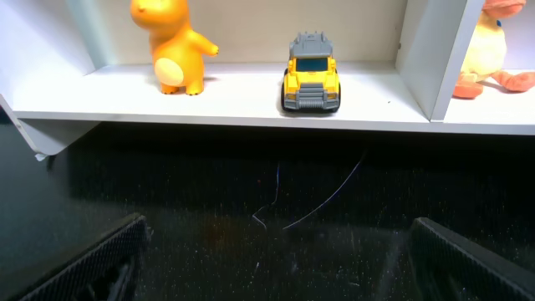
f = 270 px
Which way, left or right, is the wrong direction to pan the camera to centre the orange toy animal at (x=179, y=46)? Right
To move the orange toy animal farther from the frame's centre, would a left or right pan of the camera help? Right
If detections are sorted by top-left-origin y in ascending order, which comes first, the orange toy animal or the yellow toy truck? The orange toy animal
